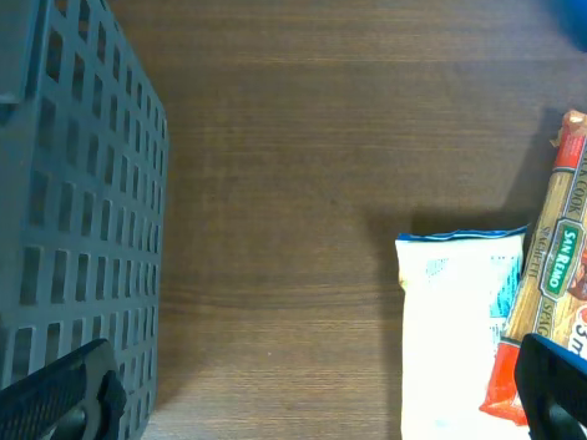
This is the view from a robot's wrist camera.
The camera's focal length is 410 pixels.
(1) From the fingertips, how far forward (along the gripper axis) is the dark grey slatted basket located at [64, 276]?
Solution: Roughly 9.9 centimeters.
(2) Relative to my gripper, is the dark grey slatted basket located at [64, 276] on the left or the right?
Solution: I'm going with left.
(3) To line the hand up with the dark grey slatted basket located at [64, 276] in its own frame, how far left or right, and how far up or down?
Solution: The gripper should go 13.0 centimeters left and 4.5 centimeters down.
